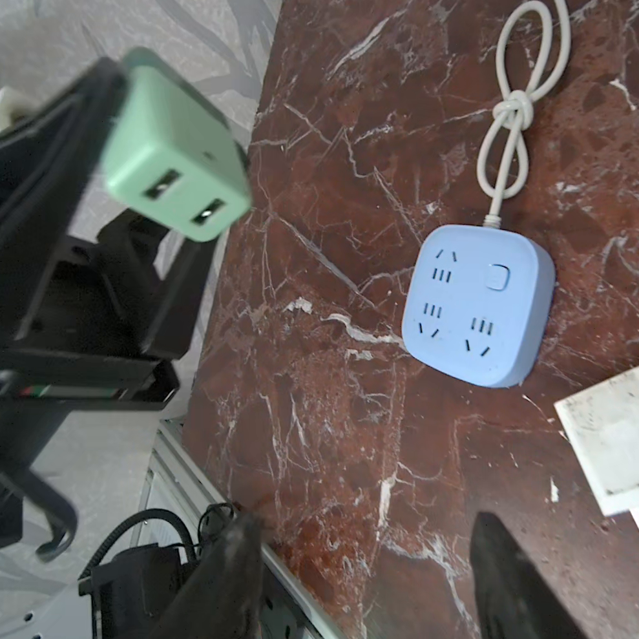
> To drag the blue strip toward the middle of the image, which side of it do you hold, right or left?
Left.
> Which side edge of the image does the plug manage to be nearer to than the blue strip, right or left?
Left.
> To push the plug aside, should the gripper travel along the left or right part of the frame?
Left.
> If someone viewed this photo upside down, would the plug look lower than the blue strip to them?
Yes.
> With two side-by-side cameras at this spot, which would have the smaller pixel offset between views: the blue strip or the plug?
The blue strip.
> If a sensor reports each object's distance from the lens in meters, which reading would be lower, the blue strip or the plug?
The plug.
